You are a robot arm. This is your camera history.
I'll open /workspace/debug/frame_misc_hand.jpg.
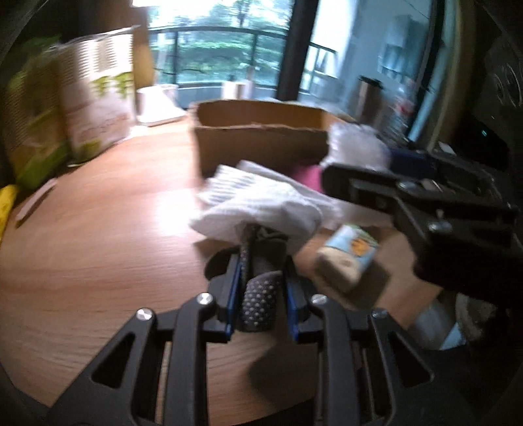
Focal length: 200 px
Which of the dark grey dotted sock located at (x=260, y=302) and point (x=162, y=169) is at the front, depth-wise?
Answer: The dark grey dotted sock located at (x=260, y=302)
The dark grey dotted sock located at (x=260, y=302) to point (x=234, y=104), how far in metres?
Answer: Approximately 0.322m
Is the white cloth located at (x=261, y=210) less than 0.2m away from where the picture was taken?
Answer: Yes
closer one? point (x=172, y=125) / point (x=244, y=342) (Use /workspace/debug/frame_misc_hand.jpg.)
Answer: Point (x=244, y=342)
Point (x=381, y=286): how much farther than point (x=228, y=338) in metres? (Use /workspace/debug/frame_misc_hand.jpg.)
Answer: Approximately 0.107m
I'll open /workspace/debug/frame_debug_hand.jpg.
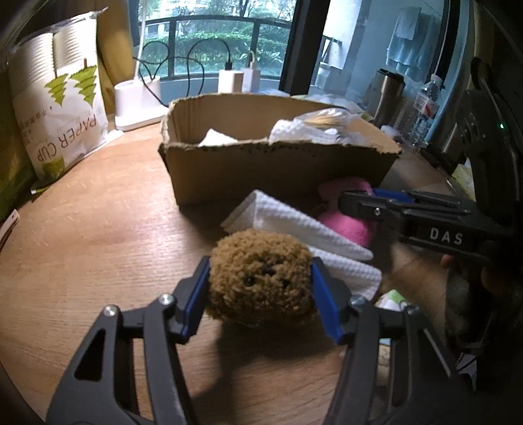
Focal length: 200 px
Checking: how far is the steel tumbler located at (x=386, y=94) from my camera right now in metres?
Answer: Approximately 0.376m
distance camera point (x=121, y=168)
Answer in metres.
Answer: Approximately 0.200m
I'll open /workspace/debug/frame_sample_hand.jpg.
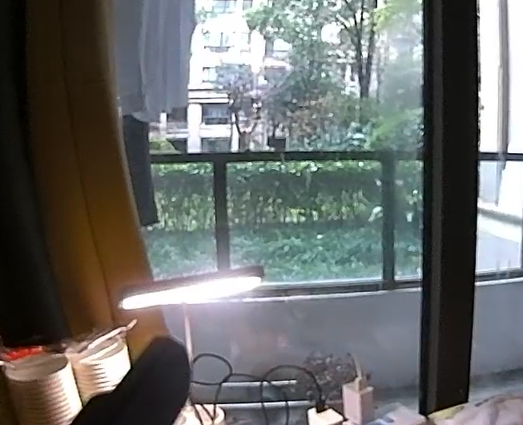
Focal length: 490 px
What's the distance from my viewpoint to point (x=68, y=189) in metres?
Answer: Approximately 0.545m
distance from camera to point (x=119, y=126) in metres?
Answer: Approximately 0.564m
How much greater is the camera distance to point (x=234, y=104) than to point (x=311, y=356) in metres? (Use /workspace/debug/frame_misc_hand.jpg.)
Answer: Approximately 0.190m
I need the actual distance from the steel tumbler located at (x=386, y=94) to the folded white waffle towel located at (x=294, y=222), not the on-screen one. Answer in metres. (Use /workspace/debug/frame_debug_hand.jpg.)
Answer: Approximately 0.494m
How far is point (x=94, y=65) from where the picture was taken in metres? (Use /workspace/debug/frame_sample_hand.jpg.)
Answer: Approximately 0.527m
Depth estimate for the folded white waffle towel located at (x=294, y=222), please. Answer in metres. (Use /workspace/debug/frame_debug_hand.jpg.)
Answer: Approximately 0.135m
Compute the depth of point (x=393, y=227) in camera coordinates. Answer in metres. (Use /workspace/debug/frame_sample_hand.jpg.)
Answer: Approximately 0.787m
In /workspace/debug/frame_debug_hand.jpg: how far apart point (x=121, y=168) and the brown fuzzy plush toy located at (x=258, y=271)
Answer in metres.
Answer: Approximately 0.213m
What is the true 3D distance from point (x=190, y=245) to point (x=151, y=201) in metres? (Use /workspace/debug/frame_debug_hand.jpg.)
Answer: Approximately 0.067m
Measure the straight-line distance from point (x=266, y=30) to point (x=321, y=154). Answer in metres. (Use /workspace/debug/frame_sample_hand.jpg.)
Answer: Approximately 0.223m
